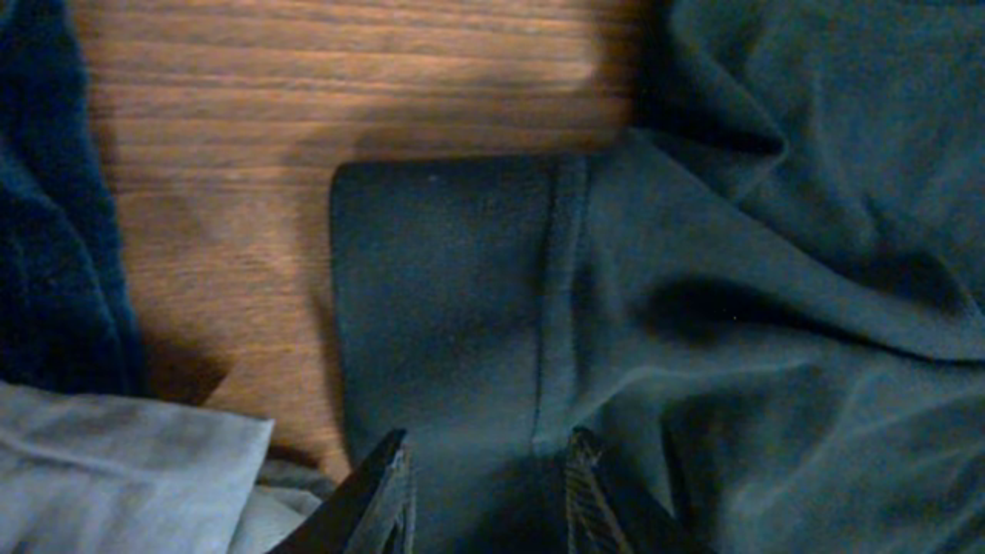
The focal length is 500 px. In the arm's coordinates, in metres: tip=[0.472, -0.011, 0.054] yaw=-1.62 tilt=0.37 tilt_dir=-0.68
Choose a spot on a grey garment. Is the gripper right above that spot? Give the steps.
Grey garment: at (128, 471)
Going straight down, the gripper lands at: (449, 363)
Gap right in the picture ≈ -0.074 m
Gap up in the picture ≈ -0.011 m
Picture right, in the arm's axes = (cos(yaw), sin(yaw)) = (cos(-1.62), sin(-1.62)) = (-0.049, -0.999)
Picture up, in the arm's axes = (-sin(yaw), cos(yaw)) = (0.999, -0.049)
Move = gap right × picture right + gap up × picture up = -0.074 × (-0.049, -0.999) + (-0.011) × (0.999, -0.049) = (-0.007, 0.074) m
Goal = tip + move = (0.472, -0.011) + (-0.007, 0.074) = (0.465, 0.063) m
Distance to move = √((-0.007)² + 0.074²) = 0.074 m
Lined up (within 0.02 m)? 0.074 ≥ 0.02, so no
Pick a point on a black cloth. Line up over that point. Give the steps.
Black cloth: at (696, 291)
Going straight down, the gripper lands at: (449, 363)
Gap right in the picture ≈ 0.086 m
Gap up in the picture ≈ 0.018 m
Picture right, in the arm's axes = (cos(yaw), sin(yaw)) = (cos(-1.62), sin(-1.62)) = (-0.049, -0.999)
Picture up, in the arm's axes = (-sin(yaw), cos(yaw)) = (0.999, -0.049)
Move = gap right × picture right + gap up × picture up = 0.086 × (-0.049, -0.999) + 0.018 × (0.999, -0.049) = (0.014, -0.087) m
Goal = tip + move = (0.472, -0.011) + (0.014, -0.087) = (0.486, -0.098) m
Distance to move = √(0.014² + (-0.087)²) = 0.088 m
Lined up before the move (within 0.02 m)? 0.088 ≥ 0.02, so no
